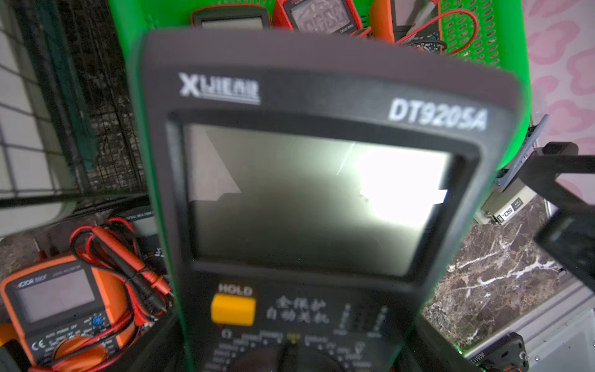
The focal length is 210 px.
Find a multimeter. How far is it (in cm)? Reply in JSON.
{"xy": [65, 300], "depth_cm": 19.4}
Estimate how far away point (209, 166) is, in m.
0.05
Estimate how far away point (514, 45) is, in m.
0.22
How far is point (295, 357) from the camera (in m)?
0.06
